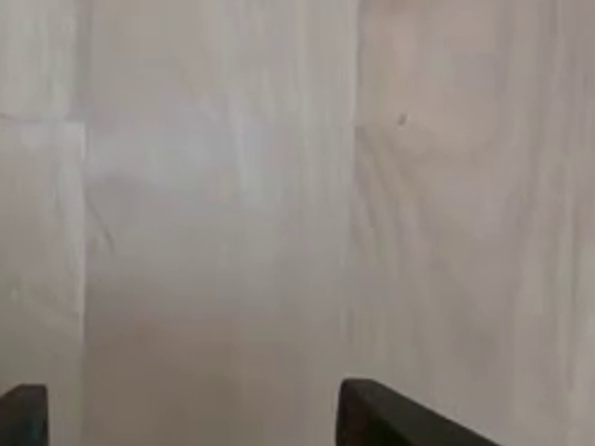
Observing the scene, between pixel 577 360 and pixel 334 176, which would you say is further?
pixel 577 360

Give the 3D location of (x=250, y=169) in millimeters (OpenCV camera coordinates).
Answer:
(-8, -9, 130)

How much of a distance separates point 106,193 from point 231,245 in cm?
2.3

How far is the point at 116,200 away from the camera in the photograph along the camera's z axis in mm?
120

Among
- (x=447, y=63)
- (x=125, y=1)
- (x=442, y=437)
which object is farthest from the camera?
(x=447, y=63)

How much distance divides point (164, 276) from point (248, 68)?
0.037 m

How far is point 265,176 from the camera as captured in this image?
132mm

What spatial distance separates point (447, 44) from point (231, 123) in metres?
0.043

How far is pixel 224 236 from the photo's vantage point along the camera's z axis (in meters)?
0.128

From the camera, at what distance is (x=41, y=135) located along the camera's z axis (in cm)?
11.5

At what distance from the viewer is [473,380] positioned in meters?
0.148

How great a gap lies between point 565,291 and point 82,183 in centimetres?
9.3

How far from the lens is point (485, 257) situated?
150mm

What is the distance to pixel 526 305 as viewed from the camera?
0.504 ft

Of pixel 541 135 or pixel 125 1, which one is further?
pixel 541 135

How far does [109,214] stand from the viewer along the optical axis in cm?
12.0

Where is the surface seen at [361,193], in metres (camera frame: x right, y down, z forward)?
(0.010, -0.005, 0.139)

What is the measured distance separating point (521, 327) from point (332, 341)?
0.038 meters

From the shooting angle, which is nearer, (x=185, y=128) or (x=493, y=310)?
(x=185, y=128)

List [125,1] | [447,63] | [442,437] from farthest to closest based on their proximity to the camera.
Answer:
[447,63] → [125,1] → [442,437]

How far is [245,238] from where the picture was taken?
0.426ft

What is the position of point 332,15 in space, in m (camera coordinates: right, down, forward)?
(0.005, -0.035, 0.138)

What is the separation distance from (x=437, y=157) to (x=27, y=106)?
0.237ft
